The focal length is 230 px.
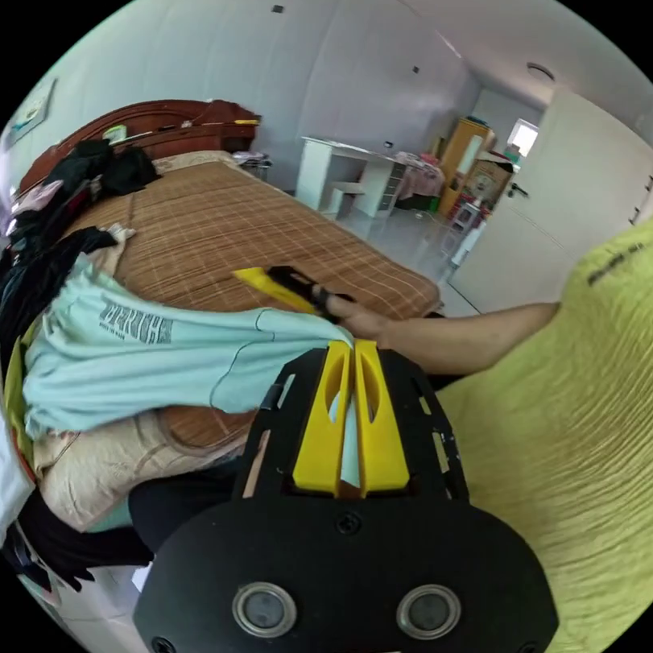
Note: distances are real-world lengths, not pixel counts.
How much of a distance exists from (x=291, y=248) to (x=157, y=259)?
0.39 m

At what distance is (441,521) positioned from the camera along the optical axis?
3.8cm

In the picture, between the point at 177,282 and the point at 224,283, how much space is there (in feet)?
0.39

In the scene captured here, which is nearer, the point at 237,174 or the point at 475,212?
the point at 237,174

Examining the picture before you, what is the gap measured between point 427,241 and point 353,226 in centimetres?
99.1

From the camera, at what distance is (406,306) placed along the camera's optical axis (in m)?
0.53

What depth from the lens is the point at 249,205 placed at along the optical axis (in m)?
0.85

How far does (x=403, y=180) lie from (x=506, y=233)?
1581mm

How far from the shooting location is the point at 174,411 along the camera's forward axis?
0.27m

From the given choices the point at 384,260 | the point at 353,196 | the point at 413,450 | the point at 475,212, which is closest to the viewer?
the point at 413,450

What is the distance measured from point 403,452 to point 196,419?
1.002 ft

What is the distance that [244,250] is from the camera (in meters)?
0.61

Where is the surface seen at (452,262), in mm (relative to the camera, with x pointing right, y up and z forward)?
(1298, 694, 2117)

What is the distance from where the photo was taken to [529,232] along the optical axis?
114.1 centimetres

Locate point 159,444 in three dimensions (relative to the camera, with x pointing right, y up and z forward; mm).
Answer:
(-225, -148, 229)

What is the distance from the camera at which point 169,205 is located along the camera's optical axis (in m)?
0.80

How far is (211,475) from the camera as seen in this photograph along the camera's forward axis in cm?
26.5

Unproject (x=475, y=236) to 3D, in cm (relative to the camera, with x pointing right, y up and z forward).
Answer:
(134.5, 86.6, 173.3)

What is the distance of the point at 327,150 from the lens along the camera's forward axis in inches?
62.28

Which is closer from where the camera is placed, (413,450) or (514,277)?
(413,450)

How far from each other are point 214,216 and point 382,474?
0.93m

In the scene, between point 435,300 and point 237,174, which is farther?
point 237,174

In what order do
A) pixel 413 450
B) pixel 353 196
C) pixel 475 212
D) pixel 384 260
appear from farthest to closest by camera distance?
pixel 475 212 > pixel 353 196 > pixel 384 260 > pixel 413 450
